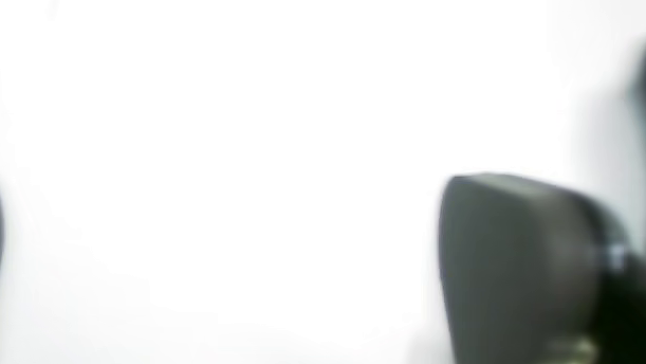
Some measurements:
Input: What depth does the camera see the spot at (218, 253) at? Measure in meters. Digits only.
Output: 0.32
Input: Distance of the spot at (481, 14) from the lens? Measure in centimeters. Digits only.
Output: 25
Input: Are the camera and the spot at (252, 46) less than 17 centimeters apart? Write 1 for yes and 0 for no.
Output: 0
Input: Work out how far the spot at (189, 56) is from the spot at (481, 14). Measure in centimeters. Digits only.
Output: 16
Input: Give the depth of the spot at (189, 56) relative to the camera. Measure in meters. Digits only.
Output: 0.33
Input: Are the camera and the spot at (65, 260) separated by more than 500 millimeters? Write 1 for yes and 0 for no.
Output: 0
